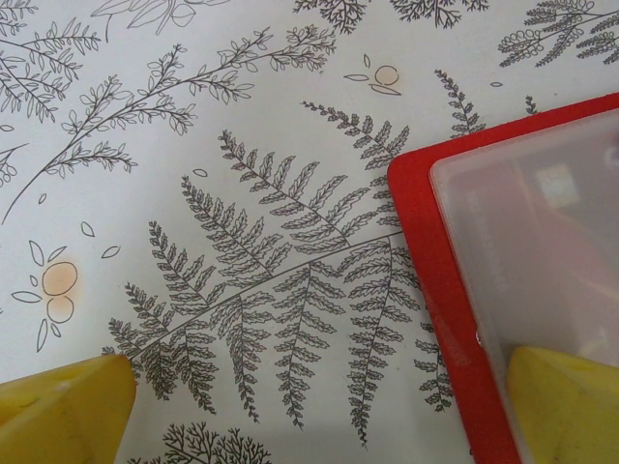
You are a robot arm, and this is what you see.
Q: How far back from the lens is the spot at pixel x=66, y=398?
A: 2.8 inches
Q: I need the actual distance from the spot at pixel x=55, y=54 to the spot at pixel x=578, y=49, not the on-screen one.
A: 7.2 inches
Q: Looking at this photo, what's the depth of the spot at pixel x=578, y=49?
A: 4.5 inches
